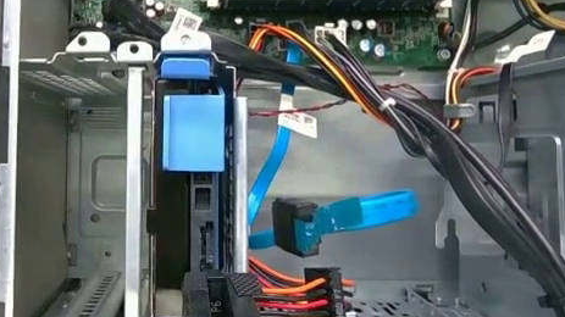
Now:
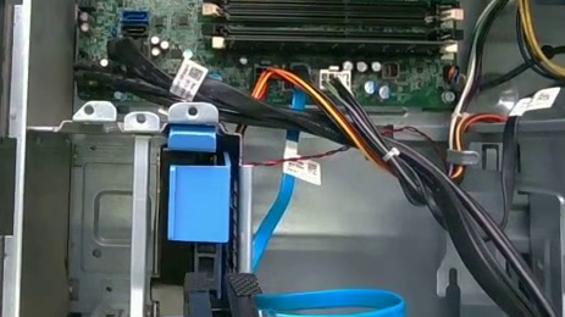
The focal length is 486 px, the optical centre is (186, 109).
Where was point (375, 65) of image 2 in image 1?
[370, 23]
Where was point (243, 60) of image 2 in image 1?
[238, 20]
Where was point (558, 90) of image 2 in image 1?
[552, 33]
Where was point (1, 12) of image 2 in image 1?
out of view
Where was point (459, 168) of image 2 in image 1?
[456, 121]
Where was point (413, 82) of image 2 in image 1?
[408, 41]
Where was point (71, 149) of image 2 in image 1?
[67, 114]
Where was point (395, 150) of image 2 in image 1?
[392, 100]
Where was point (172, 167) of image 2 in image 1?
[166, 97]
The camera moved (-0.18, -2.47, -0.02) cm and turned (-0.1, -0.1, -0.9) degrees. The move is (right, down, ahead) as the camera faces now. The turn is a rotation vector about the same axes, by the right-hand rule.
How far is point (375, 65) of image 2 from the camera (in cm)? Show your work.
Match in image 1: (370, 23)
Lens distortion: small
Without the rotation = (370, 23) rotated by (0.1, 0.1, 0.9) degrees = (372, 25)
Parallax in y = 25 − 65 = -40 px
Pixels from centre = 25 − 109 = -84 px
Depth = (focal length × move down − pixels from centre × move ahead) ÷ parallax = (486 × (-2.47) − (-84) × (-0.02)) ÷ (-40) = (-1200.42 − 1.68) ÷ (-40) = -1202.1 ÷ (-40) = 30.1 cm
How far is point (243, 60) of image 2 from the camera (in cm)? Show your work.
Match in image 1: (238, 20)
Lens distortion: small
Without the rotation = (238, 20) rotated by (0.1, 0.1, 0.9) degrees = (240, 20)
Parallax in y = 20 − 60 = -40 px
Pixels from centre = 20 − 109 = -89 px
Depth = (focal length × move down − pixels from centre × move ahead) ÷ parallax = (486 × (-2.47) − (-89) × (-0.02)) ÷ (-40) = (-1200.42 − 1.78) ÷ (-40) = -1202.2 ÷ (-40) = 30.1 cm
